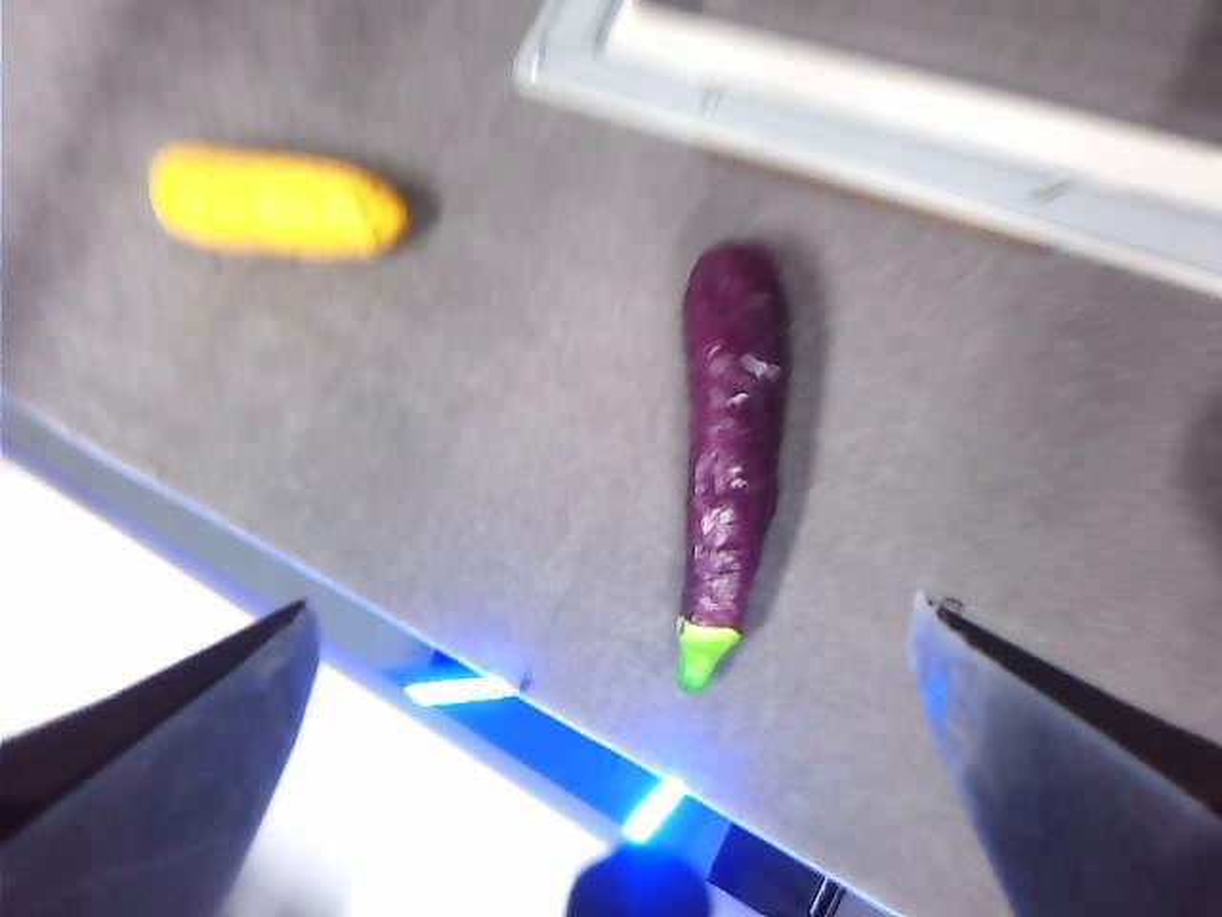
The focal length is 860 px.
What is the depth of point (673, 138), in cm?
36.7
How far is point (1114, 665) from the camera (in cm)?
29.3
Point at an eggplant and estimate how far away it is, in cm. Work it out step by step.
Pixel: (736, 297)
Edge pixels: (690, 465), (776, 467)
Size in the image = √((776 - 690)² + (467 - 465)²) = 86 px
True size ≈ 3.1 cm
Distance from the camera = focal length · true size / size in the image = 860 · 3.1 / 86 = 31.0 cm
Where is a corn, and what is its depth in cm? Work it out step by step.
Pixel: (226, 199)
Edge pixels: (273, 254), (282, 153)
Size in the image = √((282 - 273)² + (254 - 153)²) = 101 px
True size ≈ 4.5 cm
Distance from the camera = focal length · true size / size in the image = 860 · 4.5 / 101 = 38.3 cm
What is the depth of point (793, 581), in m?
0.330
